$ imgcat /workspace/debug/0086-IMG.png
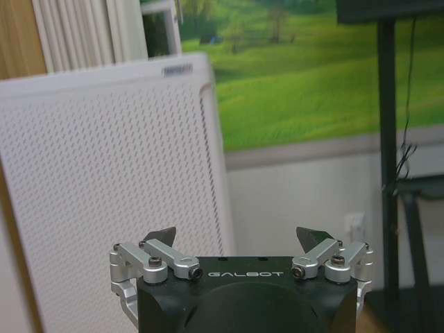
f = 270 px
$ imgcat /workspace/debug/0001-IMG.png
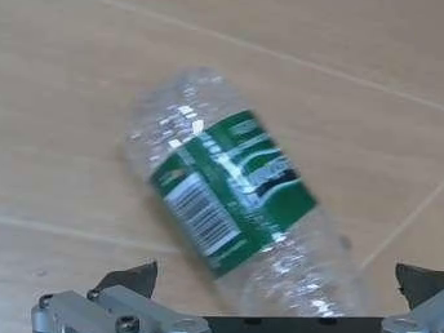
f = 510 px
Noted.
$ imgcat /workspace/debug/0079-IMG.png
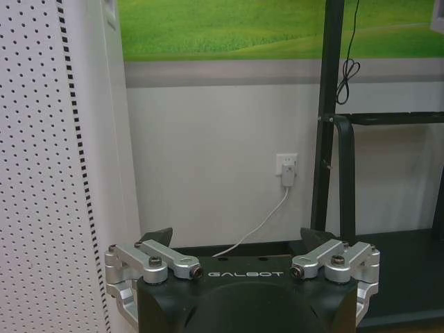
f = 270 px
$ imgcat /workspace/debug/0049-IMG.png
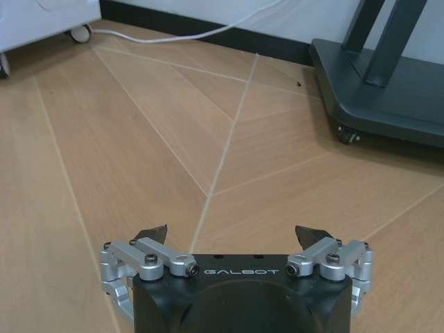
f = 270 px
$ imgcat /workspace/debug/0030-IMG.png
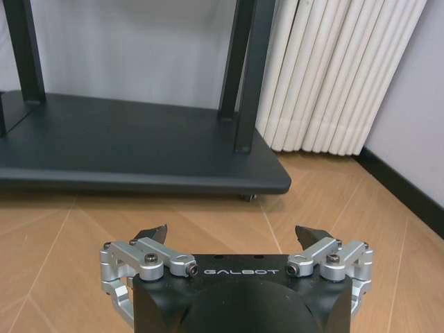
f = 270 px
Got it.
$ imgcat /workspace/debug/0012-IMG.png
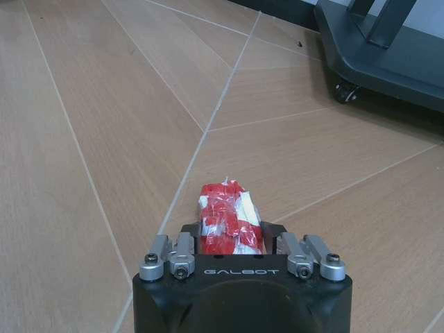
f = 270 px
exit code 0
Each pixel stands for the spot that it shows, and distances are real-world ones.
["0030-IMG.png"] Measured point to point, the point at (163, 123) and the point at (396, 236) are 25.5 inches apart.
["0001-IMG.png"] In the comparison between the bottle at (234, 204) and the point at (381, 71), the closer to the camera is the bottle at (234, 204).
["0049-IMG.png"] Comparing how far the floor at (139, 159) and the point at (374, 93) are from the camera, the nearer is the floor at (139, 159).
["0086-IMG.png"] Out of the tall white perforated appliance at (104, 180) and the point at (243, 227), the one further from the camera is the point at (243, 227).
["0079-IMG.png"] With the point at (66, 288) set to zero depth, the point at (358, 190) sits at 23.2 inches.
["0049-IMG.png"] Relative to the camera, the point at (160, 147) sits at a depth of 15.6 inches.
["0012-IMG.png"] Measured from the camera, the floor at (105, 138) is 11.2 inches away.
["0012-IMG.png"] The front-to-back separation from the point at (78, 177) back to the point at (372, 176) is 4.3 inches.
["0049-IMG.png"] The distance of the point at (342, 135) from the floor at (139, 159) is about 13.5 inches.
